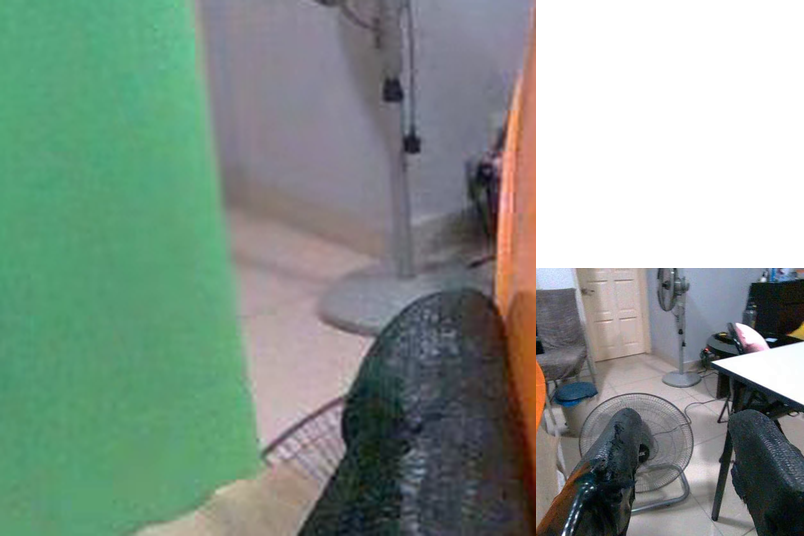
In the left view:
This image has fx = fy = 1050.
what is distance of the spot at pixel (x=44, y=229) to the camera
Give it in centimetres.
The spot at pixel (x=44, y=229) lies at roughly 34.1 centimetres from the camera.
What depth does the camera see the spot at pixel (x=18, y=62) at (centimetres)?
The range from the camera to the spot at pixel (x=18, y=62) is 32.2 centimetres.
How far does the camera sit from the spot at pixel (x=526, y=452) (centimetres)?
The spot at pixel (x=526, y=452) sits 6.8 centimetres from the camera.
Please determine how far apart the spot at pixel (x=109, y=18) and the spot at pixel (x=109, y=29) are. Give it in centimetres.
The estimated distance from the spot at pixel (x=109, y=29) to the spot at pixel (x=109, y=18) is 0.3 centimetres.
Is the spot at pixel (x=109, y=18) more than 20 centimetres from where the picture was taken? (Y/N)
Y.
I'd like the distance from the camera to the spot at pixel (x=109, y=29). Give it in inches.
The distance between the lens and the spot at pixel (x=109, y=29) is 13.1 inches.
